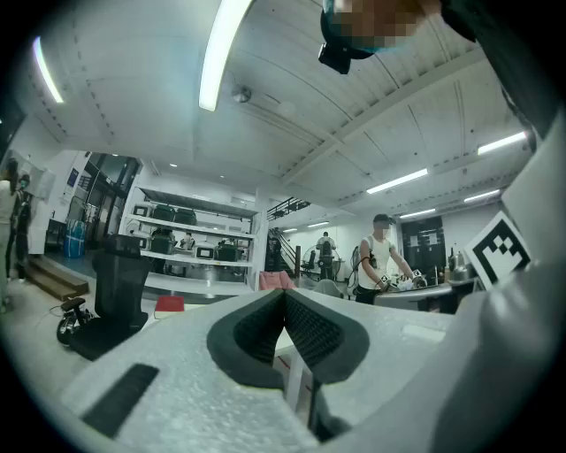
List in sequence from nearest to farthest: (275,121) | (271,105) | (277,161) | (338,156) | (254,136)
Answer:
(271,105) < (275,121) < (254,136) < (338,156) < (277,161)

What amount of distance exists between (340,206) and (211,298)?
4118mm

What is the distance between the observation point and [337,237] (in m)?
5.25

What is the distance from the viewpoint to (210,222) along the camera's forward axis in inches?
259.64

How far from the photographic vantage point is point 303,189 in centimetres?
343.7

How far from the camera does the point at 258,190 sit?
9.330ft

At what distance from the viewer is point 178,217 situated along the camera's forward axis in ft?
5.22

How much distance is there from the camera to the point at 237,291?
1810mm

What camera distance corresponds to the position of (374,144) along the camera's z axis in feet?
5.74

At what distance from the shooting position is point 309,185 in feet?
10.96

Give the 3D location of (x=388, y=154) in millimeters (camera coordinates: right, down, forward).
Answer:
(1894, -1249, 1872)

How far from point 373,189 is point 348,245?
2890mm

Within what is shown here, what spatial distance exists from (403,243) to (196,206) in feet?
24.14

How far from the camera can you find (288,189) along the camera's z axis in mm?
3216

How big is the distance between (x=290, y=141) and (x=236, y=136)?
0.89 m

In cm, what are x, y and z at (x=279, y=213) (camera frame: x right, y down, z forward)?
(-22.9, -53.9, 709.6)

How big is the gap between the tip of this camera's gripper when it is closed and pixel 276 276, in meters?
2.59

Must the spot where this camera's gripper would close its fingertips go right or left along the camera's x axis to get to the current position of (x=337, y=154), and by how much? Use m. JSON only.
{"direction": "right", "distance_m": 0.958}

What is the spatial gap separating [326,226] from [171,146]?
586.0 centimetres

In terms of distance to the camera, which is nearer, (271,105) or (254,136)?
(271,105)

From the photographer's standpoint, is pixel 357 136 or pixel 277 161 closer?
pixel 357 136

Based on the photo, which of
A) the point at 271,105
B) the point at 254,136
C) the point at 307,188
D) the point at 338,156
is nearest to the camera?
the point at 271,105

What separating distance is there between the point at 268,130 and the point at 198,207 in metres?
1.71

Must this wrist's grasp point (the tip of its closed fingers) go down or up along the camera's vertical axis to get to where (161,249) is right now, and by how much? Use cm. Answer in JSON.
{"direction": "down", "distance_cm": 30.8}

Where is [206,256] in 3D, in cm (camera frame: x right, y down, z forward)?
(-109.6, 46.4, 172.7)

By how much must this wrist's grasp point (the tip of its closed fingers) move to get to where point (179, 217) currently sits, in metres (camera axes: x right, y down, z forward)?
(-1.469, -0.145, 1.486)

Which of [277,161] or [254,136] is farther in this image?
[277,161]
